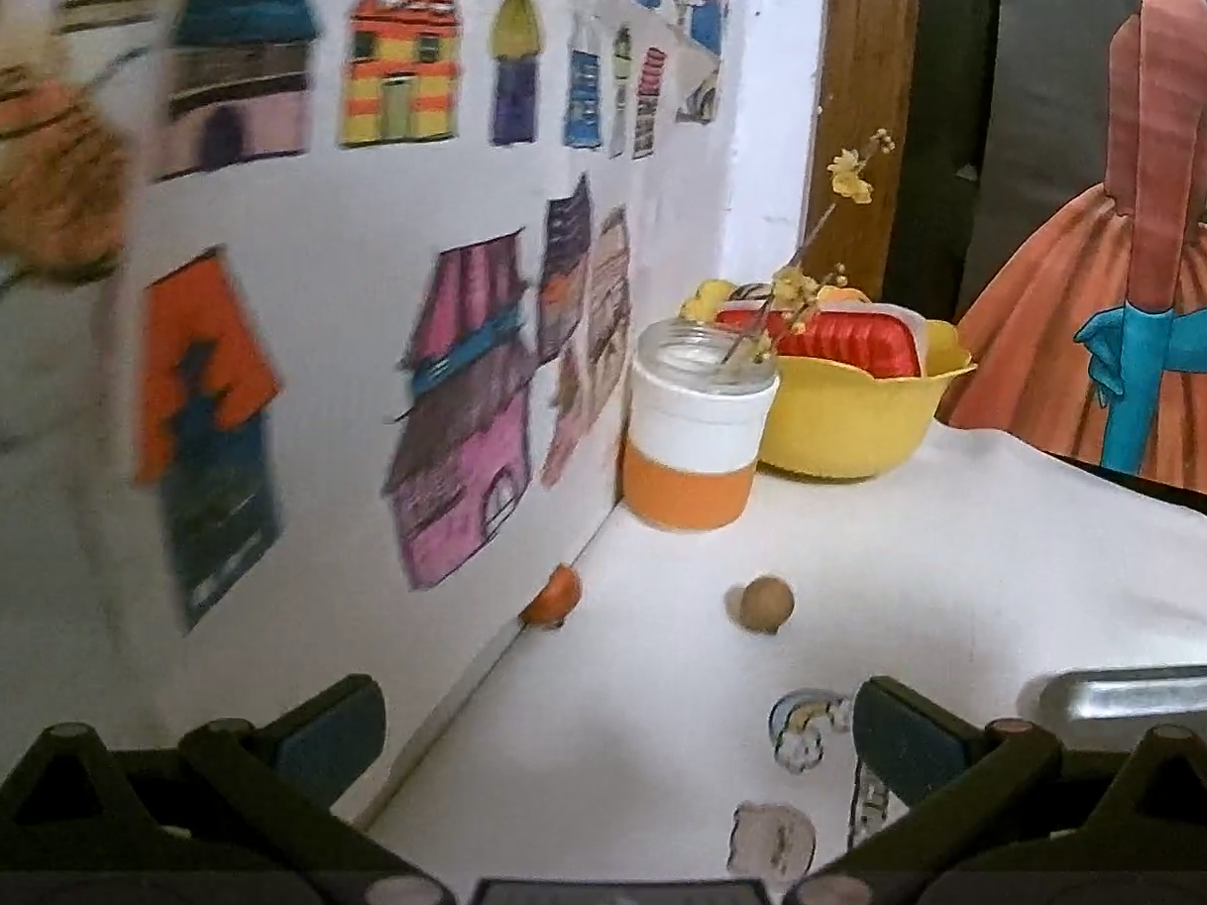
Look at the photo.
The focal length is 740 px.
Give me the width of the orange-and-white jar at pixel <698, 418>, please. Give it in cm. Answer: 7 cm
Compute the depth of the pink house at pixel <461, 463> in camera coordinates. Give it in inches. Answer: 9 in
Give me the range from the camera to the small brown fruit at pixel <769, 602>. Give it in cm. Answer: 35 cm
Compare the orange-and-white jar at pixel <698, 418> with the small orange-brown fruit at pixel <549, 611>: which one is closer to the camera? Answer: The small orange-brown fruit
